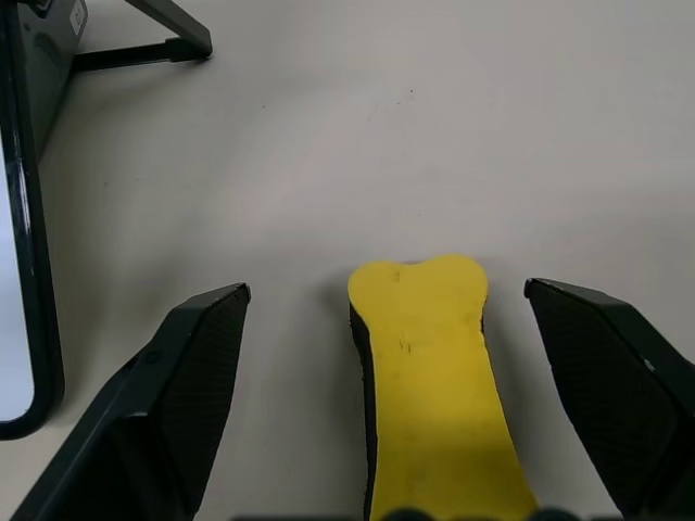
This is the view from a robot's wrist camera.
What distance is point (689, 375) from the camera at (centimetres)? -> around 6.3 cm
How far does point (616, 329) lie from the point of view of this shot (centimetres)? -> around 7.1 cm
Looking at this photo, is point (181, 248) or point (426, 329) farther from where the picture was taken? -> point (181, 248)
How far into the scene is point (278, 388), counting from the camera (centimetres)? -> around 10.7 cm
Where along the depth axis is point (147, 197), counting from the camera (centimetres)? -> around 14.3 cm
